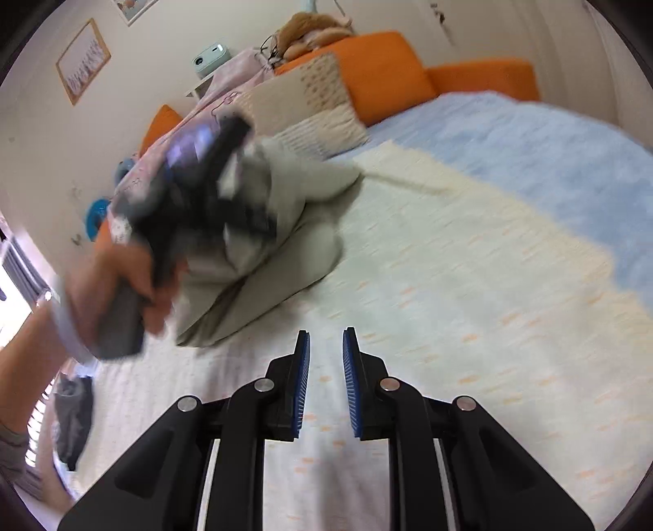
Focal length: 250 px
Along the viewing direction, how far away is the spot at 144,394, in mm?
290 millimeters
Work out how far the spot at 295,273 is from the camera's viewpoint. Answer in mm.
282 millimeters
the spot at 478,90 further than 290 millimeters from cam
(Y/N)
Y
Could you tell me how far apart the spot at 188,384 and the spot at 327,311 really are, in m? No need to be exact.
0.22 meters
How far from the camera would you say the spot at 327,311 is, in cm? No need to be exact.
24 centimeters
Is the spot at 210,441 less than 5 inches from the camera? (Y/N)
Y
